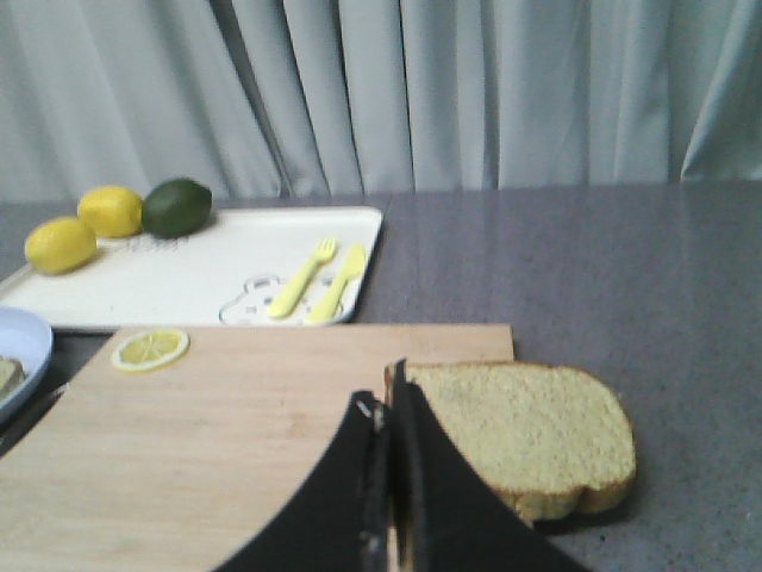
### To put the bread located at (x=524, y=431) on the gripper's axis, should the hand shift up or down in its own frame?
down

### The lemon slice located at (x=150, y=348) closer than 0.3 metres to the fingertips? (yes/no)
no

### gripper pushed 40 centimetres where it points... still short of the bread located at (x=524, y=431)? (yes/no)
no

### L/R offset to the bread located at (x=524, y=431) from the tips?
0.081 metres to the right

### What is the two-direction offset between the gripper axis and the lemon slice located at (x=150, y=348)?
0.187 metres to the left / 0.152 metres down

